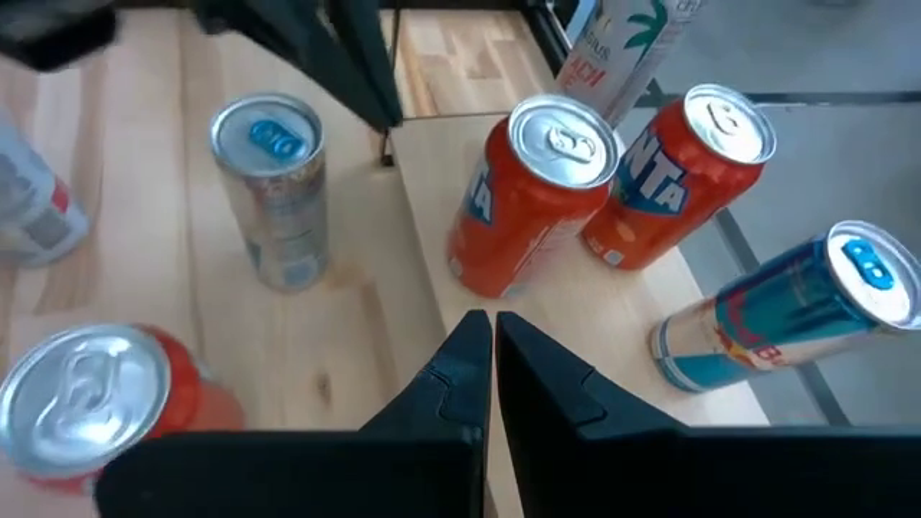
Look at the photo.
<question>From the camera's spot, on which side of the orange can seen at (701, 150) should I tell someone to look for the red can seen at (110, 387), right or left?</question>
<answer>left</answer>
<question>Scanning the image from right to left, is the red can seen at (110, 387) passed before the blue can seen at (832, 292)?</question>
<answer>no</answer>
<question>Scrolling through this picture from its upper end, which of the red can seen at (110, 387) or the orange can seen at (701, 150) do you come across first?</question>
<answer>the orange can</answer>
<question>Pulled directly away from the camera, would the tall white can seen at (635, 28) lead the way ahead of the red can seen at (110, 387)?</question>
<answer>yes</answer>
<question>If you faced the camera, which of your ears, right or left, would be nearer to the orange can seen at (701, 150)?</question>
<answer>left</answer>
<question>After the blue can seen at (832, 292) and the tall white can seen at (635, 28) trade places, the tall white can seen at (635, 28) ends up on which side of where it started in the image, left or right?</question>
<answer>right</answer>
